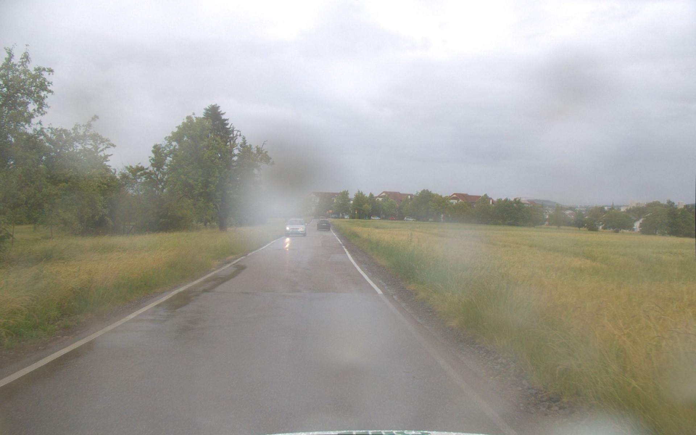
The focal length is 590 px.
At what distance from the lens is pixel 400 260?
16.6 m

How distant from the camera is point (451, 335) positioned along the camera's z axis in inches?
329

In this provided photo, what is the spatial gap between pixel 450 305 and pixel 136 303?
19.2ft

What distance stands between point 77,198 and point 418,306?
9.35 m

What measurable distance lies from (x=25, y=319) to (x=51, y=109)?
30.4 feet

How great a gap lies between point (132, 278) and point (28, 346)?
494cm

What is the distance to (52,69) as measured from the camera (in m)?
15.2

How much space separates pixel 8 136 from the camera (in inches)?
614

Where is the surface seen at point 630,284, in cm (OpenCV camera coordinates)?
(533, 130, 1129)

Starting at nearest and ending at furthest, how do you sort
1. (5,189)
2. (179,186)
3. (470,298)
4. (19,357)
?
(19,357), (470,298), (5,189), (179,186)

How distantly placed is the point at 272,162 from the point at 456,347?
131 feet

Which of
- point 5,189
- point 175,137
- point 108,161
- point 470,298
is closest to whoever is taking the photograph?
point 470,298

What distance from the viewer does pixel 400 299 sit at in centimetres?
1177

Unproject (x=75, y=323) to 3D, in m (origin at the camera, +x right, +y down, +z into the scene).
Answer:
(-4.03, 1.52, 8.49)

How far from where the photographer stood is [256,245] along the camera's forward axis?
3147 centimetres

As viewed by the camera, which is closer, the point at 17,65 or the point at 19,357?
the point at 19,357

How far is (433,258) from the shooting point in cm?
1438

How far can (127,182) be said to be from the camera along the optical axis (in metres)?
54.6

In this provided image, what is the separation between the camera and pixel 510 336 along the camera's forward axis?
23.3 ft

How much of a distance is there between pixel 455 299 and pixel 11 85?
12.4 m

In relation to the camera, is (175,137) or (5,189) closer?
(5,189)

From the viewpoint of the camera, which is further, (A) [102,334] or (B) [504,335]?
(A) [102,334]

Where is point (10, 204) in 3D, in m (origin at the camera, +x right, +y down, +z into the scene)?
(-9.10, -0.24, 15.53)
